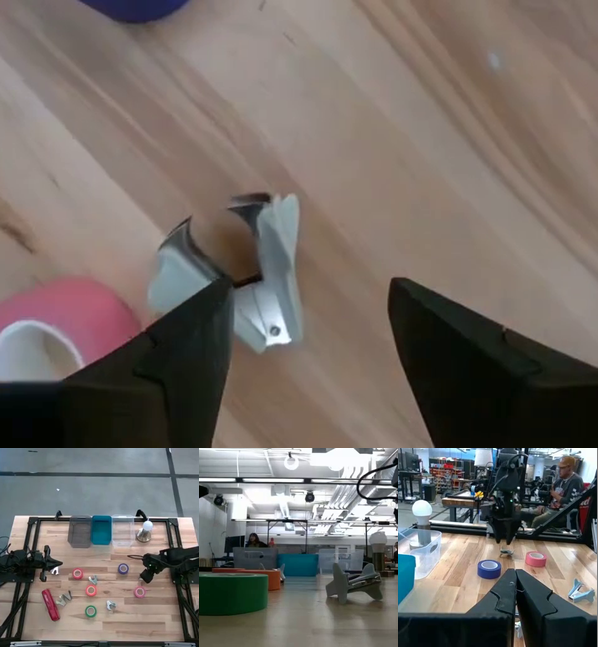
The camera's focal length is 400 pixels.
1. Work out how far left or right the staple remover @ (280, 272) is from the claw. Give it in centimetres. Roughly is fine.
left: 1 centimetre
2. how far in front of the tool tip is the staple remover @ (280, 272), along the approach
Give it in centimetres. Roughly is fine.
2 centimetres
